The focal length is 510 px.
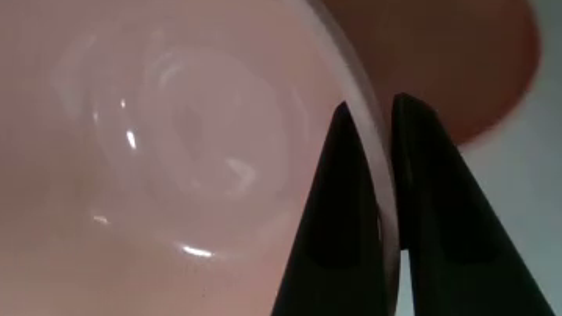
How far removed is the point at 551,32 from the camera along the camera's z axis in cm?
23.9

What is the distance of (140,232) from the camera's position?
18.3 centimetres

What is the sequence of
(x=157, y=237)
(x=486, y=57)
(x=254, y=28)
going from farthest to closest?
1. (x=486, y=57)
2. (x=157, y=237)
3. (x=254, y=28)

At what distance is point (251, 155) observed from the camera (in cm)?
16.2

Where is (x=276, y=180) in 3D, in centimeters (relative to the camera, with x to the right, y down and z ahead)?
(-0.1, 0.7, 16.0)

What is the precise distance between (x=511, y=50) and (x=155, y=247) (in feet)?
0.614

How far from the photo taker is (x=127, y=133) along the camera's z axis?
17.5 centimetres

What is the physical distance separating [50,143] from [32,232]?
29mm

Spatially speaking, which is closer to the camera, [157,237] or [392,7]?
[157,237]

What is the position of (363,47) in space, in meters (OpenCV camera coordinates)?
(0.046, -0.061, 0.282)

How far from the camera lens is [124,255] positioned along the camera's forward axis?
182mm

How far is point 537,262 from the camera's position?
0.191 meters

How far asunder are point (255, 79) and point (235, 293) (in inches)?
2.70

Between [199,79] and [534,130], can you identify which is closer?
[199,79]

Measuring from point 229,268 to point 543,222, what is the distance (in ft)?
0.409

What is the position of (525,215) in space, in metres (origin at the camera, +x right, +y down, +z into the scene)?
(0.100, 0.024, 0.200)

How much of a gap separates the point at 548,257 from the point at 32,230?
18.3 cm

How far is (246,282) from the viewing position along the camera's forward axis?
0.169 meters

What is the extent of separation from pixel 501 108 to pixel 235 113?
134 millimetres

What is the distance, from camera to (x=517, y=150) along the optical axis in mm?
214

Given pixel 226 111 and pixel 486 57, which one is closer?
pixel 226 111

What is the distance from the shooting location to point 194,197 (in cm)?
17.6

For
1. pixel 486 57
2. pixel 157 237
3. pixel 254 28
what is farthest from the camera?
pixel 486 57
